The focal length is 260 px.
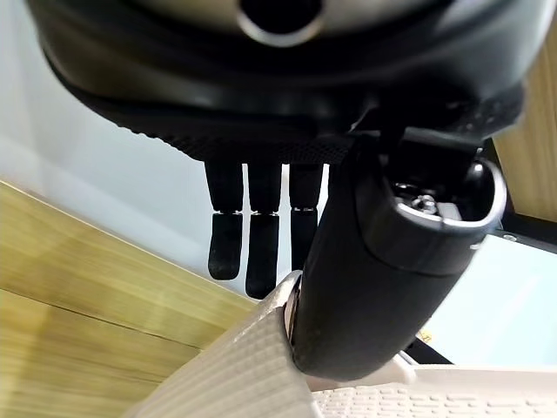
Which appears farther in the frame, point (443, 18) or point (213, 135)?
point (213, 135)

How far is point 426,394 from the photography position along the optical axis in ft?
0.30

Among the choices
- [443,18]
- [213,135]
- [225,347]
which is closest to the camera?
[443,18]

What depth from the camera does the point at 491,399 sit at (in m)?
0.09

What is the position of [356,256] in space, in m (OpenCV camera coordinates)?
(0.014, 0.008, 0.058)

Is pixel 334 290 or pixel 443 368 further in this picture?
pixel 443 368

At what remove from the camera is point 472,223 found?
49mm

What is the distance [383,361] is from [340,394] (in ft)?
0.09

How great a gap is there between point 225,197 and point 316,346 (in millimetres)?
87

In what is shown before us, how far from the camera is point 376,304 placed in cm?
6.2

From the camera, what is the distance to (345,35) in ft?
0.14

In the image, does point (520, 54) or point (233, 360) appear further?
point (233, 360)

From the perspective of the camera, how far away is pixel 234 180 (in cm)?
13.0

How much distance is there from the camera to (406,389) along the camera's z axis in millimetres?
93

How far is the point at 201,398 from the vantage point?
0.08m

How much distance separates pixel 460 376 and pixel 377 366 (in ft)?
0.13

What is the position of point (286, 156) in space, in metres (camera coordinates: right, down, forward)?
(-0.001, -0.020, 0.084)

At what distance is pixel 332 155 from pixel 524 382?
4.30 inches

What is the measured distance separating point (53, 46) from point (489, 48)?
7.7 cm

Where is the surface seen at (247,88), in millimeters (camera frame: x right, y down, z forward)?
(-8, -25, 51)

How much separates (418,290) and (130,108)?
0.241 feet

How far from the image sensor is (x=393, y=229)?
0.05m

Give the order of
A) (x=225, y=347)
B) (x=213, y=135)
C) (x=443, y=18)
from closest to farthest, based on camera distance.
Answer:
(x=443, y=18), (x=213, y=135), (x=225, y=347)
